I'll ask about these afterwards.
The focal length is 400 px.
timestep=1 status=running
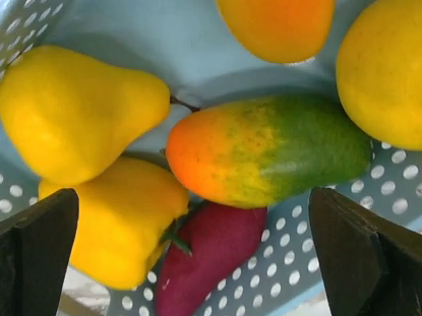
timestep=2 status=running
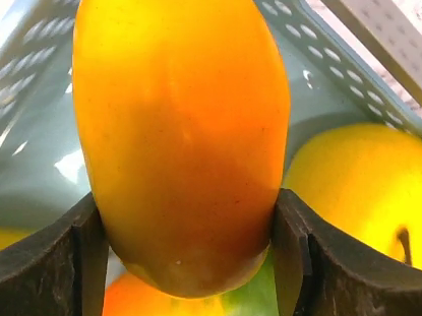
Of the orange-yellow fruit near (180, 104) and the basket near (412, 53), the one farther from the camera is the basket.
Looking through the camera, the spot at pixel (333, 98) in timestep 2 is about 0.210 m away.
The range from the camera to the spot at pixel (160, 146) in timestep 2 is 0.093 m.
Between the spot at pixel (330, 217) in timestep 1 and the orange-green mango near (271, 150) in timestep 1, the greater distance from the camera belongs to the orange-green mango near (271, 150) in timestep 1.
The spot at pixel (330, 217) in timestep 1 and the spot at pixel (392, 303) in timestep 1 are 0.041 m apart.
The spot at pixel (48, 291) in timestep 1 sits 0.122 m from the camera.
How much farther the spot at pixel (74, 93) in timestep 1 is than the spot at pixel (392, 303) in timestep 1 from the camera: 0.107 m.
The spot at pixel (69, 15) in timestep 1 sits 0.230 m from the camera.
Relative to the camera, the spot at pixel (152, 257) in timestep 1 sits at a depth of 0.248 m.
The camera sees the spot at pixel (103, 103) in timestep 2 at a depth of 0.094 m.
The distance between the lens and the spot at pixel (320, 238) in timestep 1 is 0.136 m.
